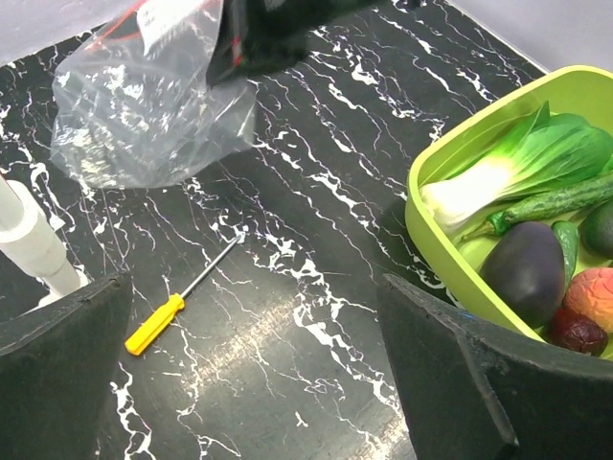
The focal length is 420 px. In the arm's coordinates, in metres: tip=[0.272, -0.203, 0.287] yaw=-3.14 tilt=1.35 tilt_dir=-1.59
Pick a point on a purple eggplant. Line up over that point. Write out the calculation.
Purple eggplant: at (524, 267)
Where the gripper would land: (233, 384)
Offset right in the picture ~ 0.267 m
Offset up in the picture ~ 0.095 m
Picture right, in the arm's axes = (cos(yaw), sin(yaw)) = (cos(-3.14), sin(-3.14)) = (-1.000, -0.002)
Picture up, in the arm's axes = (-sin(yaw), cos(yaw)) = (0.002, -1.000)
Move = offset right * picture right + offset up * picture up = 0.267 * (-1.000, -0.002) + 0.095 * (0.002, -1.000) = (-0.267, -0.096) m
Goal = tip + move = (0.272, -0.203) + (-0.267, -0.096) = (0.005, -0.299) m
Distance to move = sqrt((-0.267)**2 + (-0.096)**2) = 0.284 m
Already lined up (within 0.02 m)? 0.284 >= 0.02, so no
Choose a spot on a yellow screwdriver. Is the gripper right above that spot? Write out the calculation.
Yellow screwdriver: at (154, 325)
Where the gripper would land: (233, 384)
Offset right in the picture ~ -0.077 m
Offset up in the picture ~ 0.052 m
Picture right, in the arm's axes = (cos(yaw), sin(yaw)) = (cos(-3.14), sin(-3.14)) = (-1.000, -0.002)
Picture up, in the arm's axes = (-sin(yaw), cos(yaw)) = (0.002, -1.000)
Move = offset right * picture right + offset up * picture up = -0.077 * (-1.000, -0.002) + 0.052 * (0.002, -1.000) = (0.077, -0.052) m
Goal = tip + move = (0.272, -0.203) + (0.077, -0.052) = (0.349, -0.255) m
Distance to move = sqrt(0.077**2 + (-0.052)**2) = 0.093 m
Lined up (within 0.02 m)? 0.093 >= 0.02, so no
